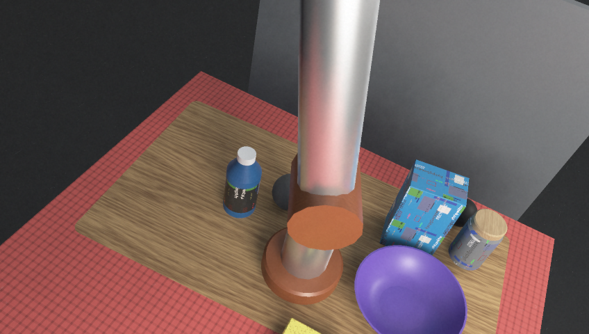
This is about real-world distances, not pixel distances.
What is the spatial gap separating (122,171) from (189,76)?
4.841ft

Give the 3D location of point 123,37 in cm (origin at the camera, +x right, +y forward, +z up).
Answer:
(-81.3, 243.0, 61.5)

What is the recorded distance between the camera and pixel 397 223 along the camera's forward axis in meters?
0.862

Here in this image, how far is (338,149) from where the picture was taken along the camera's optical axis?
0.586 metres

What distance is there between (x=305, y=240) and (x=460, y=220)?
0.381 metres

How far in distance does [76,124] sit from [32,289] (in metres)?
1.397

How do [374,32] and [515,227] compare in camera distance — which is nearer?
[374,32]

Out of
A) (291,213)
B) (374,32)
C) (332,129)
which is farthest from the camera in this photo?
(291,213)

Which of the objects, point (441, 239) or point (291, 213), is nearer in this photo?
point (291, 213)

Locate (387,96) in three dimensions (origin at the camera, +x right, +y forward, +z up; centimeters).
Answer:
(24.0, 130.7, 18.1)

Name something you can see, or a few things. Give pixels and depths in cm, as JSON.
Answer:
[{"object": "bottle", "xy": [242, 184], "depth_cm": 83.0}, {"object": "jar", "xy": [477, 239], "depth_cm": 84.4}, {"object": "box", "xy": [425, 208], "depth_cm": 81.7}, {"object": "bowl", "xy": [409, 293], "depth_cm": 85.2}]

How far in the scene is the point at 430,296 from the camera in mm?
849

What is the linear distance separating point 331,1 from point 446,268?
551 mm

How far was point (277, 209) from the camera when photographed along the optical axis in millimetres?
925

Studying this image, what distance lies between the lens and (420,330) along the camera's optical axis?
2.656 feet

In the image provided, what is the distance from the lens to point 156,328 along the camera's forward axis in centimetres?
74.4

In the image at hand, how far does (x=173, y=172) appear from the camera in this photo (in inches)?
37.04

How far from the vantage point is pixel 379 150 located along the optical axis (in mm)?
1434
